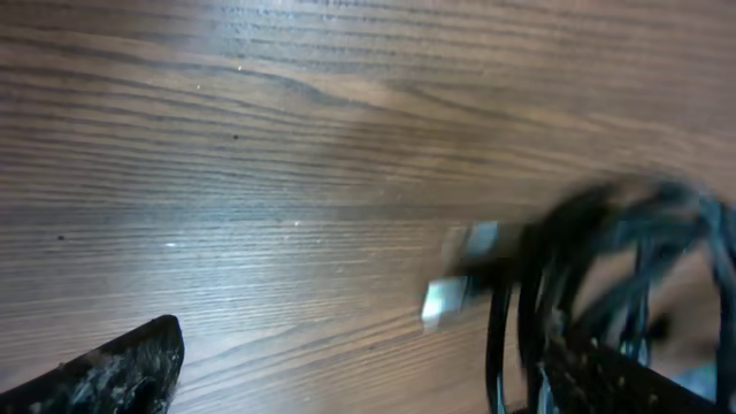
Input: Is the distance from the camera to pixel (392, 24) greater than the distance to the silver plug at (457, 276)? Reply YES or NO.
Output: NO
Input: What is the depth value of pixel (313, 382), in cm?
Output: 28.6
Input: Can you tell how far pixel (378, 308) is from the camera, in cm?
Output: 27.4
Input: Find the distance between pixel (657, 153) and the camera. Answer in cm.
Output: 31.5
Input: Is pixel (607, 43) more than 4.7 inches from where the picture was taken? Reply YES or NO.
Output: YES
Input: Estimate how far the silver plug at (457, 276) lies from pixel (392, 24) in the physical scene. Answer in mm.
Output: 189
